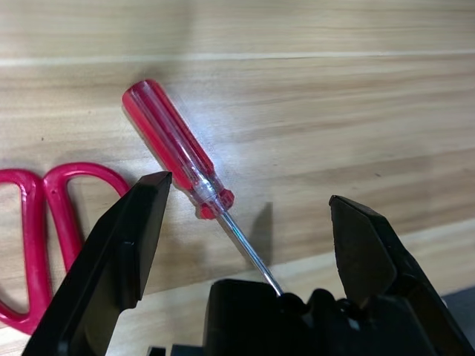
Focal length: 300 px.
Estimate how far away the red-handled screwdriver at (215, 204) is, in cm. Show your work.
Real span ~ 12.7 cm
Opposite edges: (134, 84), (265, 279)
Span in pixels = sqrt((265 - 134)**2 + (279 - 84)**2) = 235 px
Distance from the camera = focal length * real span / span in pixels = 300 * 12.7 / 235 = 16.2 cm
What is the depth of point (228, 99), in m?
0.177
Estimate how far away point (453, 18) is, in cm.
21.0
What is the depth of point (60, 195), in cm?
15.1
